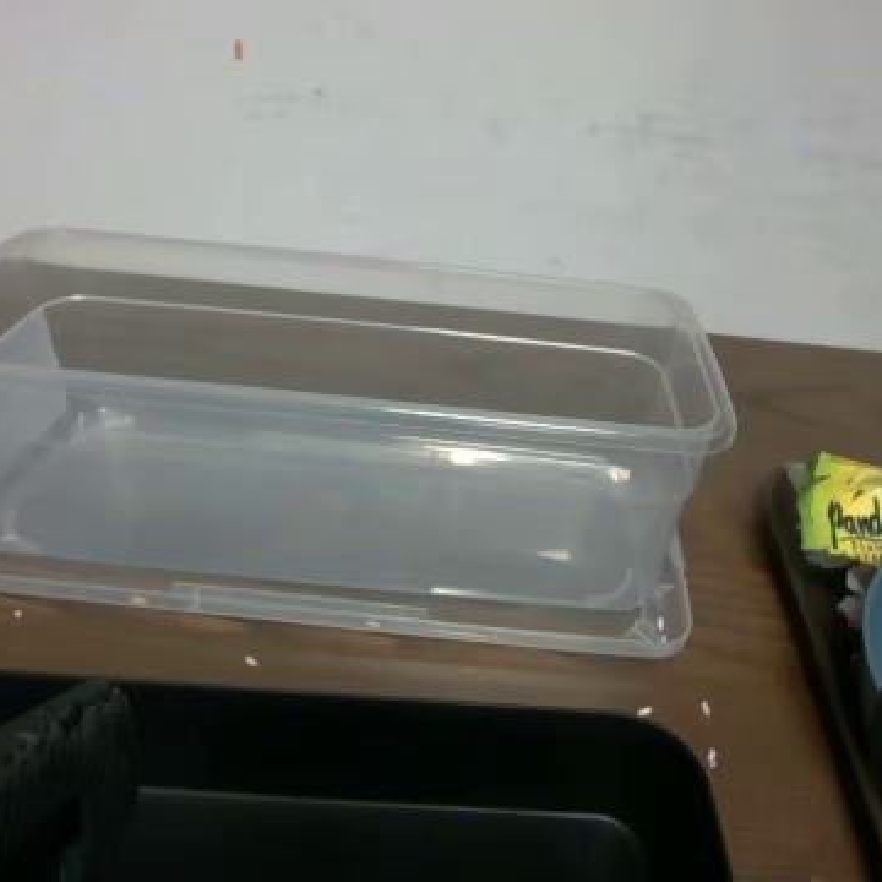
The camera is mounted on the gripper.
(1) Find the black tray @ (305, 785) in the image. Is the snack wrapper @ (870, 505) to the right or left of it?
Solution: right
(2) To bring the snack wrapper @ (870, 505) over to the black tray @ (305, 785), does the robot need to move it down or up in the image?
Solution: down
